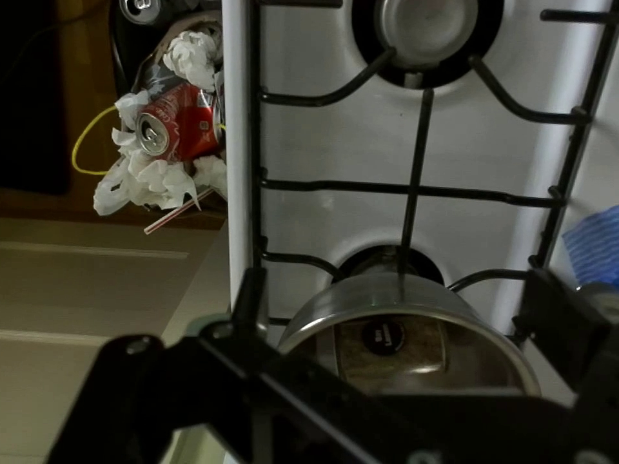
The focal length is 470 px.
[request] Estimate the depth separation of the spot at (166,257) relative to the spot at (489,271).
A. 19 inches B. 171 inches C. 39 inches D. 82 inches
[reply] C. 39 inches
[request] how far away is the spot at (104,104) from the spot at (21,336)
A. 102 inches B. 52 inches C. 26 inches D. 201 inches
[reply] C. 26 inches
[request] I want to know how far the spot at (394,249) is from the camera.
A. 9 inches B. 2 inches C. 5 inches D. 16 inches
[reply] D. 16 inches
[request] Depth check: is the spot at (314,281) in front of the spot at (104,104) from the camera's point of view?
A. No B. Yes
[reply] B. Yes
[request] Is the distance from the camera to the spot at (92,295) greater than the distance to the spot at (21,336)?
A. No B. Yes
[reply] B. Yes
